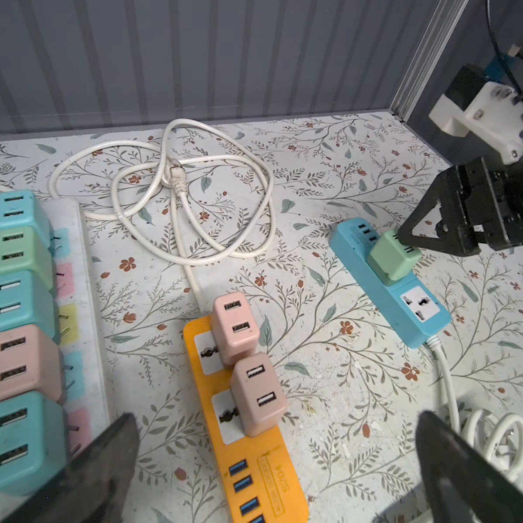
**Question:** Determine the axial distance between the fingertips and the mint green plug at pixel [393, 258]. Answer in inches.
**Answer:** It's 8.3in.

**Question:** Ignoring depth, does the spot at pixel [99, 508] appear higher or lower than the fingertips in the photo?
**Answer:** The spot at pixel [99, 508] is lower in the photo.

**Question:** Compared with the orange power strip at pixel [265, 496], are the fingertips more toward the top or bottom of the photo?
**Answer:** The fingertips are closer to the top edge than the orange power strip at pixel [265, 496].

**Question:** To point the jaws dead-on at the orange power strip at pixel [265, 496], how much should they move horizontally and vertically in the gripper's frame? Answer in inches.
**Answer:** Move the gripper 0.3in left and 5.2in down.

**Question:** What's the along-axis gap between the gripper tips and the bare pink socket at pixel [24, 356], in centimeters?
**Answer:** Approx. 7.1cm.

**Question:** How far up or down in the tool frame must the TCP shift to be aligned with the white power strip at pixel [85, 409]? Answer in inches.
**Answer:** It's 3.6in down.

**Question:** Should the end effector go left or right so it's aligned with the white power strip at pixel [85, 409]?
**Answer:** Hmm, left.

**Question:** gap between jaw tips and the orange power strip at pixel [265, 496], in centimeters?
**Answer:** It measures 14.1cm.

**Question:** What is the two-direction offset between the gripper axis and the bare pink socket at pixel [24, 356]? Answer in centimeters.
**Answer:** It's 15.1cm left and 4.0cm down.

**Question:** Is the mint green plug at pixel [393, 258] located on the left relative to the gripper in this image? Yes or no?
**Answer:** no

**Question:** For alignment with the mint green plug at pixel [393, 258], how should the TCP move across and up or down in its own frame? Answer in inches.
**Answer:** The gripper should go 4.9in right and 1.9in down.

